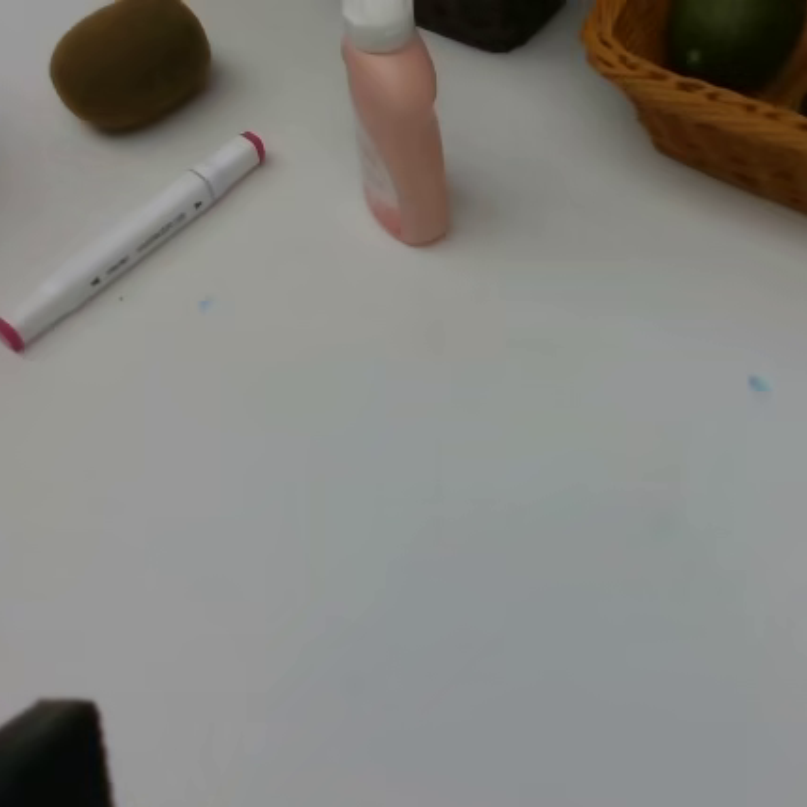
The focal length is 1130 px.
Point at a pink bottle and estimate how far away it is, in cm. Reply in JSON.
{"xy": [390, 70], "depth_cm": 45.8}
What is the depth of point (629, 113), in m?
0.573
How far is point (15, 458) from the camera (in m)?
0.463
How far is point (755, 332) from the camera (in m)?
0.494
